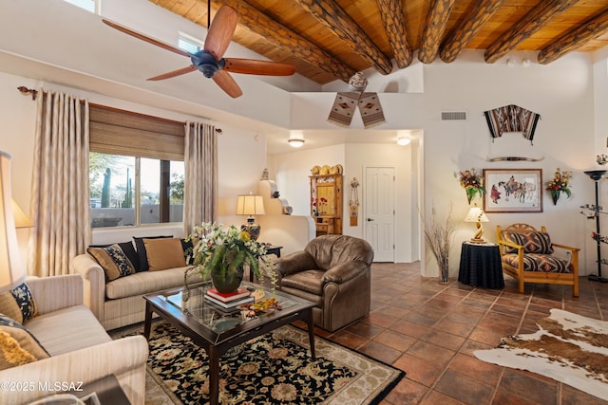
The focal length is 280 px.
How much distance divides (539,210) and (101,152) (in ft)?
22.4

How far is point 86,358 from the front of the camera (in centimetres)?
125

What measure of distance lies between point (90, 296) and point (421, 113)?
542 centimetres

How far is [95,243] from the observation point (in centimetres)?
347

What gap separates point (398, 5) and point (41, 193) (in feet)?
15.1

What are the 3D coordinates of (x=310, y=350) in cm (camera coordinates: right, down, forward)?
(5, 132, 249)

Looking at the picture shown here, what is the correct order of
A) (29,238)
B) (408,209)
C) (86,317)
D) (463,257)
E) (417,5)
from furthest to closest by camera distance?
1. (408,209)
2. (463,257)
3. (417,5)
4. (29,238)
5. (86,317)

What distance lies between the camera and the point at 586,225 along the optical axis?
16.0ft

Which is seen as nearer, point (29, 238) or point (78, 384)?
point (78, 384)

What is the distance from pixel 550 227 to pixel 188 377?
5.93 meters

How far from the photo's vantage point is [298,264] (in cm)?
350

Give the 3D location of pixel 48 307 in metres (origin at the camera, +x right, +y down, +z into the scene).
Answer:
(-2.05, 0.85, 2.26)

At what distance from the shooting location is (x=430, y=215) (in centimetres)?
505

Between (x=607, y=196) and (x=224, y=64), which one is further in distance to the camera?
(x=607, y=196)

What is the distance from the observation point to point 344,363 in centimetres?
230

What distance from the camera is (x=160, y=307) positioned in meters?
2.26

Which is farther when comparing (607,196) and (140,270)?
(607,196)

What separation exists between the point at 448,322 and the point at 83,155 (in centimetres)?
462

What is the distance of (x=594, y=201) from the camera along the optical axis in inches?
190

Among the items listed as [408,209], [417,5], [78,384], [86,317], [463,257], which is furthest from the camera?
[408,209]

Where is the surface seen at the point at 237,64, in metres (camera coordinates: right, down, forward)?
(-0.60, -1.24, 2.53)

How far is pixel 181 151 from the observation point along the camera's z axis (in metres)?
4.31

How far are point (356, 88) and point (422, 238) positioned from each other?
3.04 meters
